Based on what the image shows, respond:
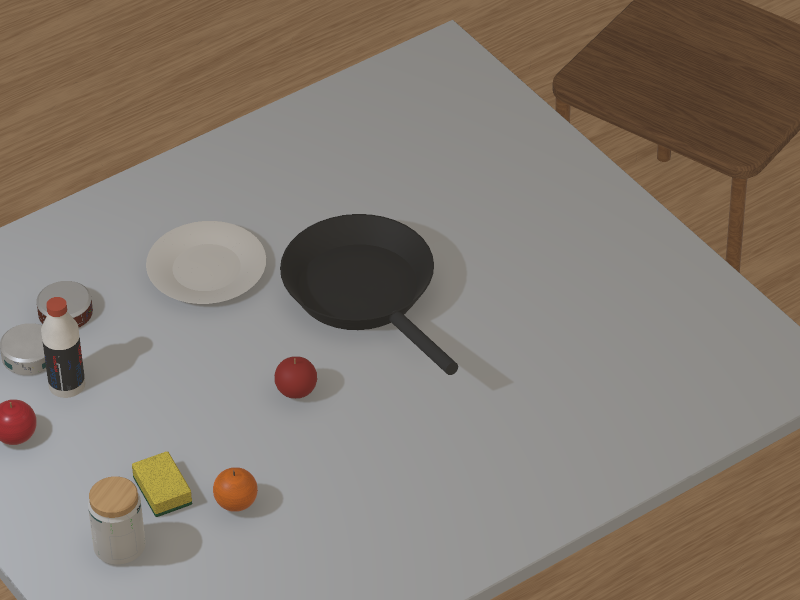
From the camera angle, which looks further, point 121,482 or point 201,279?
point 201,279

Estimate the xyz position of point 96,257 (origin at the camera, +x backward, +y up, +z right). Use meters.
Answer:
(-4.966, 0.067, -0.481)

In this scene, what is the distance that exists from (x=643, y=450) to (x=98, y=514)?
820 millimetres

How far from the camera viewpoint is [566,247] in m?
4.964

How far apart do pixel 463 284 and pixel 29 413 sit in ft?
2.377

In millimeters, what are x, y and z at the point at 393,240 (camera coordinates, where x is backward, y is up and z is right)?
(-4954, 94, -10)

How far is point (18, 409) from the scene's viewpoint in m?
4.644

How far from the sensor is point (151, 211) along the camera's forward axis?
198.45 inches

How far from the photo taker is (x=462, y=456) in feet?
15.242

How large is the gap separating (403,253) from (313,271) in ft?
0.477

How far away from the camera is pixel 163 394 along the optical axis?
4748 millimetres

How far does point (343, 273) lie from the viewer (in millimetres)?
4924

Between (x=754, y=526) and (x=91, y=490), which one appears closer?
(x=91, y=490)

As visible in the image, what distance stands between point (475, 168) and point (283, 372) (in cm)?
59.4

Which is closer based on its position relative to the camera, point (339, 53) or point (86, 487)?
point (86, 487)

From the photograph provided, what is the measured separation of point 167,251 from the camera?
195.18 inches

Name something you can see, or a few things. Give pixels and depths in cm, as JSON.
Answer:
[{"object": "jar", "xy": [116, 520], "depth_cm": 443.6}, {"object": "sponge", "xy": [162, 484], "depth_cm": 457.4}]

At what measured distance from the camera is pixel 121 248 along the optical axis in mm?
4980
